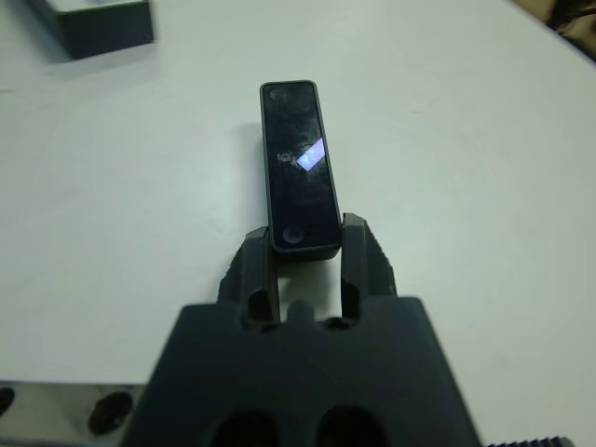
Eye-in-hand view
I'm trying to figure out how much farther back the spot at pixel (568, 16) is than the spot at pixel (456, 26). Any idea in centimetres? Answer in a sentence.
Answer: The spot at pixel (568, 16) sits deeper in the scene than the spot at pixel (456, 26), by 128.0 cm.
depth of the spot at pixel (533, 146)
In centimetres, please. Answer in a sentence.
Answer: The distance between the camera and the spot at pixel (533, 146) comes out to 20.2 cm.
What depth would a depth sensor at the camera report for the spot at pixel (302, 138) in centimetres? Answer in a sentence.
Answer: The distance between the camera and the spot at pixel (302, 138) comes out to 12.4 cm.
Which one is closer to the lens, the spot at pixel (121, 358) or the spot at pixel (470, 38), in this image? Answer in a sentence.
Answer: Comparing how far the spot at pixel (121, 358) and the spot at pixel (470, 38) are from the camera, the nearer is the spot at pixel (121, 358).
